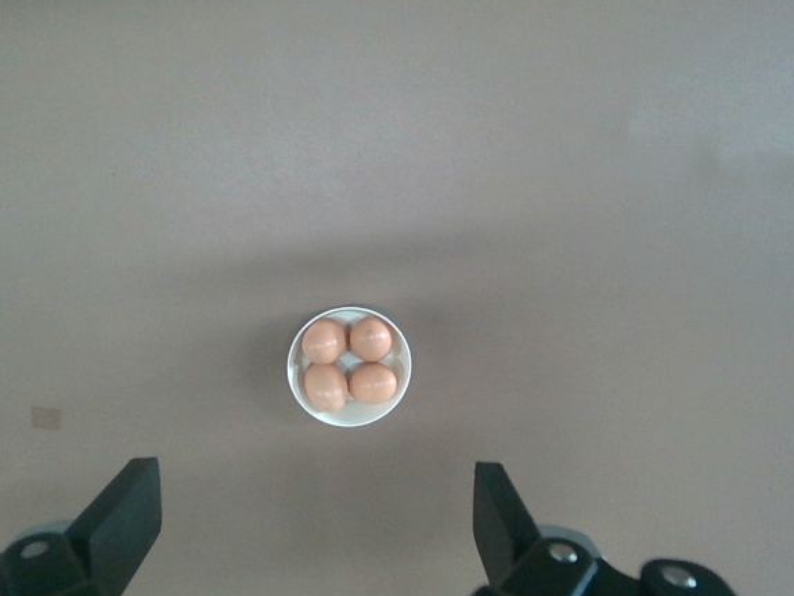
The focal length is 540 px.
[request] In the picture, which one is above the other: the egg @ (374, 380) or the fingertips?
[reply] the egg @ (374, 380)
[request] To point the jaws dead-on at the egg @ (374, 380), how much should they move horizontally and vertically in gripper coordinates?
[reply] 3.0 cm to the right and 8.0 cm down
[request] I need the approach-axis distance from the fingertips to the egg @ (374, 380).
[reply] 34.7 cm
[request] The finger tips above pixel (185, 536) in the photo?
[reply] yes
